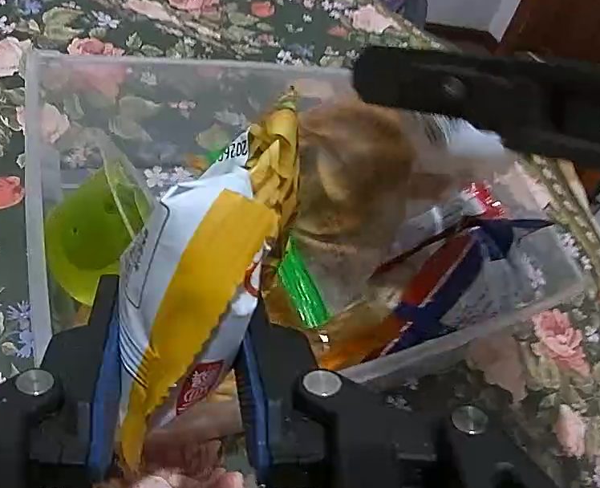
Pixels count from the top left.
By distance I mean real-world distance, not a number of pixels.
(1) How much is the distance from the spot at (160,404) to the spot at (257,83)?
Solution: 181 mm
(2) Checking: how far is the spot at (165,176) from my camera right now?
Solution: 259 mm
(3) distance from camera to the spot at (99,51)?
Solution: 307 mm
(4) I need to know if the spot at (511,290) is closer than 500 mm to the camera.
Solution: yes
(5) Measure how much further back the spot at (139,22) is relative to the spot at (160,404).
Solution: 267 mm
